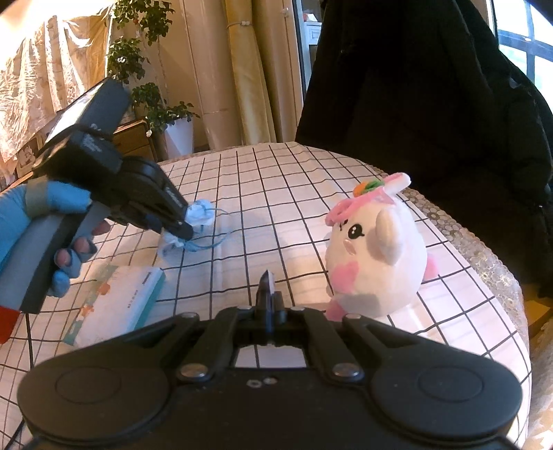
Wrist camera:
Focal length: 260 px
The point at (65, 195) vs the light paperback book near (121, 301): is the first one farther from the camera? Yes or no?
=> no
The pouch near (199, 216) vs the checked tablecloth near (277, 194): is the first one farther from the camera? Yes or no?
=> no
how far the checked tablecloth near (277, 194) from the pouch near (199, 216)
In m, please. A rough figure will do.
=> About 0.13 metres, straight-line.
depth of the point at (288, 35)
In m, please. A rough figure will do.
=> I'd estimate 1.17 metres.
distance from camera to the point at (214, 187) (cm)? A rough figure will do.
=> The point at (214, 187) sits about 44 centimetres away.
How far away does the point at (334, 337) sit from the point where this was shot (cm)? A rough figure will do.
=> It's roughly 7 centimetres from the lens.
